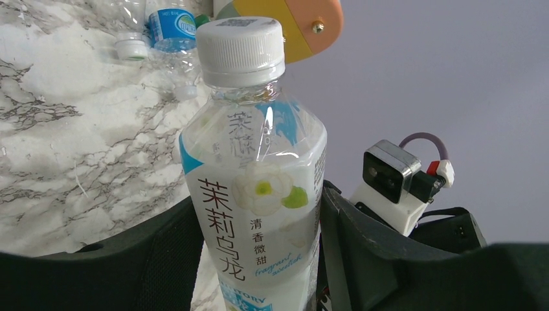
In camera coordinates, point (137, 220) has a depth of 0.345 m.
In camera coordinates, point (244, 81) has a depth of 0.096 m.
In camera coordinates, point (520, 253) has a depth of 0.034 m.
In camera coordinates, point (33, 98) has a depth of 0.256 m.
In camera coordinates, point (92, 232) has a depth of 0.292 m.
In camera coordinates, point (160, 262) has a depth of 0.084 m.
